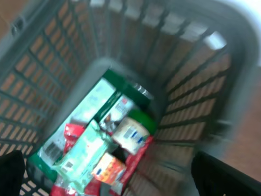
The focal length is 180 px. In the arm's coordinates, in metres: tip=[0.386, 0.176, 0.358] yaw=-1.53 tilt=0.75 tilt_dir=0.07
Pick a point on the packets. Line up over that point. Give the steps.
Packets: pixel (89, 144)
Where the gripper would land: (109, 154)
Offset right in the image ~ -0.042 m
Offset up in the image ~ 0.020 m
Image right, in the arm's axes = (cos(yaw), sin(yaw)) = (cos(-1.53), sin(-1.53)) = (0.041, -0.999)
Image up, in the arm's axes = (-sin(yaw), cos(yaw)) = (0.999, 0.041)
Move = offset right * image right + offset up * image up = -0.042 * (0.041, -0.999) + 0.020 * (0.999, 0.041) = (0.018, 0.043) m
Goal = tip + move = (0.386, 0.176) + (0.018, 0.043) = (0.404, 0.219) m
Distance to move = sqrt(0.018**2 + 0.043**2) = 0.047 m
Lined up to begin with (within 0.02 m)? 0.047 >= 0.02, so no
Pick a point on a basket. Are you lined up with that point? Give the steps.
Basket: pixel (2, 103)
Where the gripper would land: (109, 154)
Offset right in the image ~ -0.161 m
Offset up in the image ~ 0.073 m
Image right, in the arm's axes = (cos(yaw), sin(yaw)) = (cos(-1.53), sin(-1.53)) = (0.041, -0.999)
Image up, in the arm's axes = (-sin(yaw), cos(yaw)) = (0.999, 0.041)
Move = offset right * image right + offset up * image up = -0.161 * (0.041, -0.999) + 0.073 * (0.999, 0.041) = (0.066, 0.164) m
Goal = tip + move = (0.386, 0.176) + (0.066, 0.164) = (0.452, 0.340) m
Distance to move = sqrt(0.066**2 + 0.164**2) = 0.177 m
Lined up (within 0.02 m)? 0.177 >= 0.02, so no
